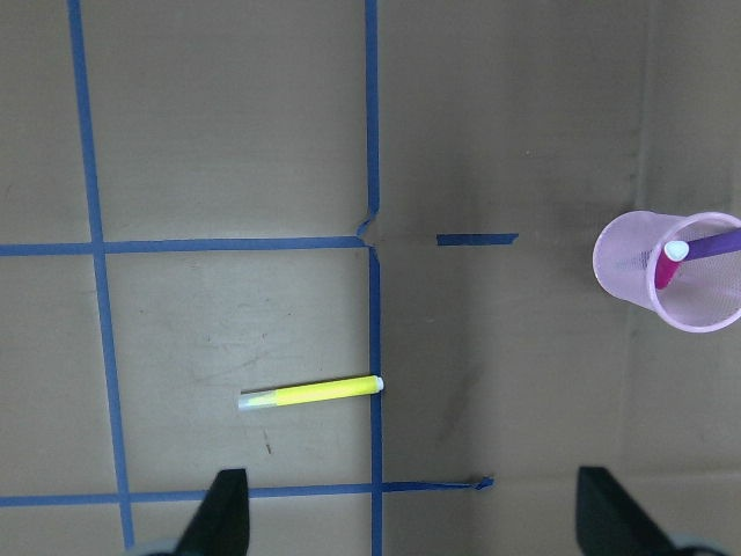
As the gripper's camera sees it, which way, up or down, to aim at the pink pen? Needs to go up.
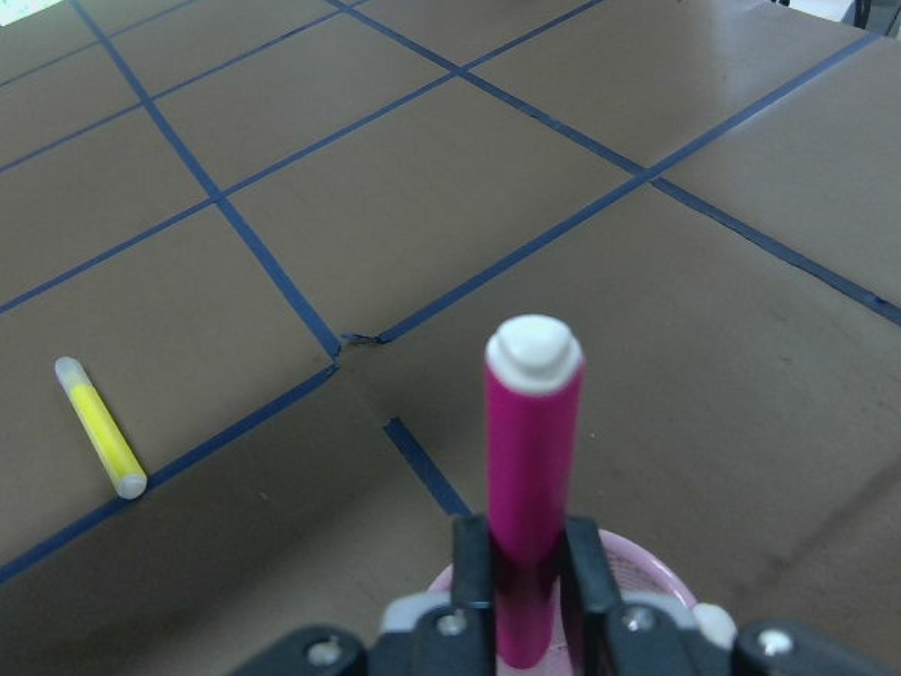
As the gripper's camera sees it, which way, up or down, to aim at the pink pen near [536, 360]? Needs to go up.
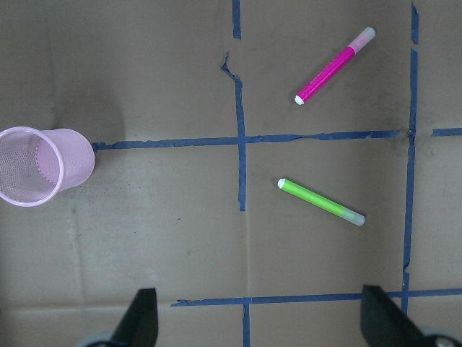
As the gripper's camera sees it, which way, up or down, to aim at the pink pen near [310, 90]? Needs to go up.
